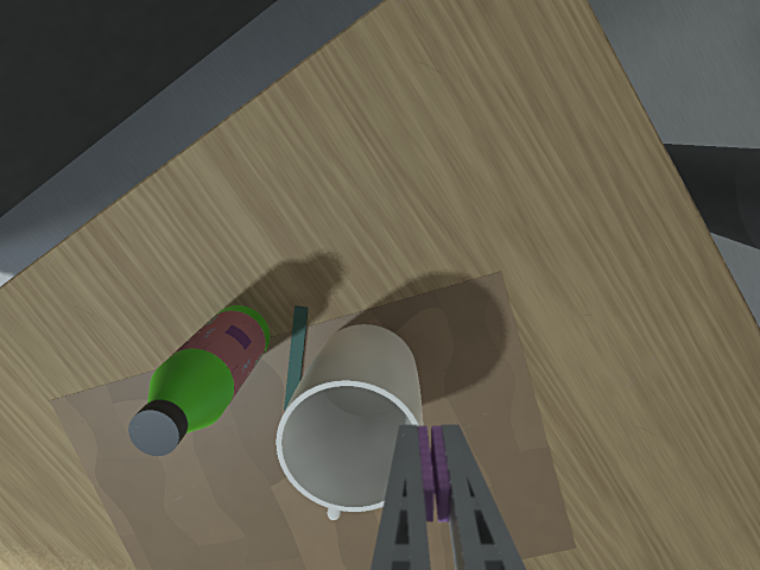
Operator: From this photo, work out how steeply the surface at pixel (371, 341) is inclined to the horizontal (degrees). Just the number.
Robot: 87
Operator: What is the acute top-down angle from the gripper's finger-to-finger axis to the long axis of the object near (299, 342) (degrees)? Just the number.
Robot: 81
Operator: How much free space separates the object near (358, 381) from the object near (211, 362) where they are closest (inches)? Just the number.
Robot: 1.5
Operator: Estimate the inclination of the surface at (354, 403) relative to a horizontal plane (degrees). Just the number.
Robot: 0
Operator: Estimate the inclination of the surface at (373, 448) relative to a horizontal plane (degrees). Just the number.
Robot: 87
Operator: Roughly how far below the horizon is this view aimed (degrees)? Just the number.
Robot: 74
